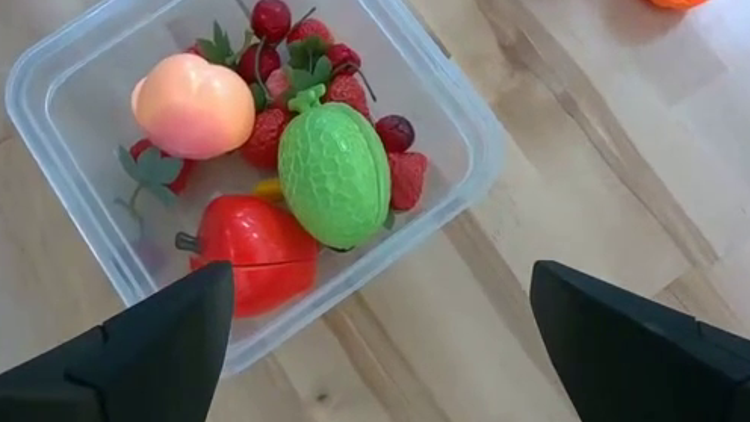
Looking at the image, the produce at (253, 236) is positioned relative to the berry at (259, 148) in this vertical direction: down.
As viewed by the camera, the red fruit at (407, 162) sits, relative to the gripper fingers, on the right.
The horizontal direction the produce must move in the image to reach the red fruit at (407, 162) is right.
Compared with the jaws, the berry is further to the left in the image.
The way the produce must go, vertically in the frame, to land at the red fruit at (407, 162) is up.
